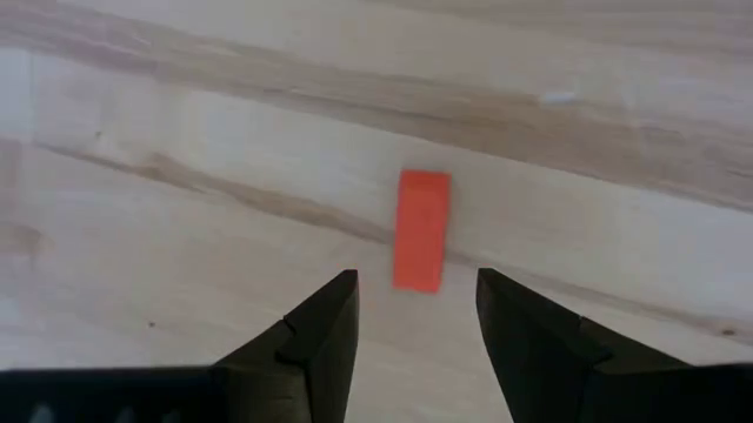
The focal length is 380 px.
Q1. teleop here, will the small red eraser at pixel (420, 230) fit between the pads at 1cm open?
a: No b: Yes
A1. a

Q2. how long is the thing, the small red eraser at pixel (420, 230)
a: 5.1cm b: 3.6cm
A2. a

